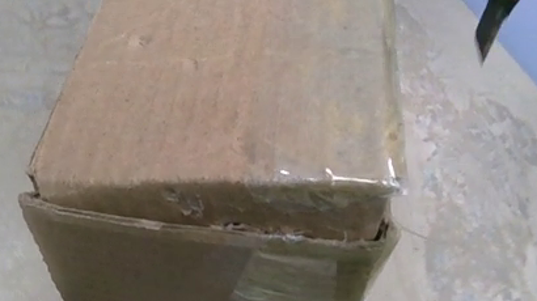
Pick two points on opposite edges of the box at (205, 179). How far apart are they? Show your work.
Actual size ≈ 5.7 cm
Opposite edges: (33, 179), (401, 179)
Size in the image = 401 - 33 = 368 px
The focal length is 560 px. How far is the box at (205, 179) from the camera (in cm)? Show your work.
Distance = focal length × actual size / size in the image = 560 × 5.7 / 368 = 8.7 cm
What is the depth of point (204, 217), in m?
0.09
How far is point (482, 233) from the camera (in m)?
0.41
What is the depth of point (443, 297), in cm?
36.4
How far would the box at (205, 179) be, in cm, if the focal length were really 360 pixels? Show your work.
Distance = focal length × actual size / size in the image = 360 × 5.7 / 368 = 5.6 cm
